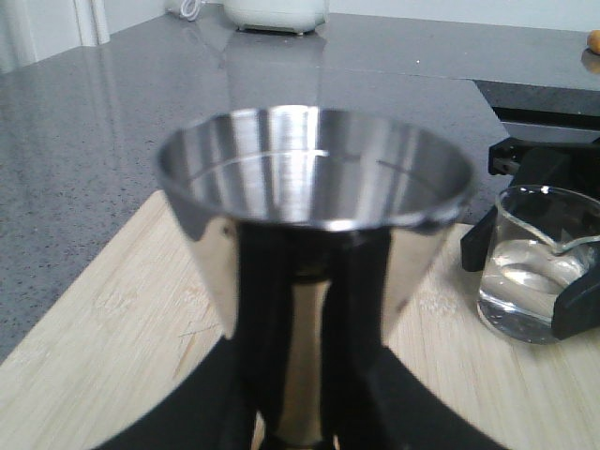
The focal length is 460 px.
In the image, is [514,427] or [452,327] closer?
[514,427]

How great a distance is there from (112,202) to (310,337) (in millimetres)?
308

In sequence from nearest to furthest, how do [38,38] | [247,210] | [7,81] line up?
1. [247,210]
2. [7,81]
3. [38,38]

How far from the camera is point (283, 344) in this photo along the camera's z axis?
0.230 feet

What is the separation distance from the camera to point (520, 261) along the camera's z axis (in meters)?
0.21

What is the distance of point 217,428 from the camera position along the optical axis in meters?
0.06

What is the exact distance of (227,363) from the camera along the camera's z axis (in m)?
0.08

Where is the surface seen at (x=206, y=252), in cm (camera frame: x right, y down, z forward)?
(-1.4, 0.7, 6.7)

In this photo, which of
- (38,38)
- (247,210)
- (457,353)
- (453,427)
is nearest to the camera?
(453,427)

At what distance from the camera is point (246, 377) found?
0.264 feet

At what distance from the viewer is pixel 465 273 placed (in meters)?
0.26

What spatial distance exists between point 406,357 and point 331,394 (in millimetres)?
140

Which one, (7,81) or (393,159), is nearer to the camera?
(393,159)

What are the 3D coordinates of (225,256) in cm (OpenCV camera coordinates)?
(-1.0, 0.7, 6.3)

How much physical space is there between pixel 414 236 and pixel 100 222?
11.60 inches

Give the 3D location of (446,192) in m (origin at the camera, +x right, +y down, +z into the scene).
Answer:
(0.033, -0.003, 0.104)

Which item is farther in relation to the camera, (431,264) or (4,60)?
(4,60)

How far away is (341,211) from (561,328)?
0.13 m

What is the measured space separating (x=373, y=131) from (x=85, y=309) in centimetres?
17.4

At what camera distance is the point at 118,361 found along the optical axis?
0.20 metres

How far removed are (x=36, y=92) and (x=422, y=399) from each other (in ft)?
1.97

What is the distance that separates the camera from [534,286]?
211 mm

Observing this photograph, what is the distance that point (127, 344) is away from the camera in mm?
205
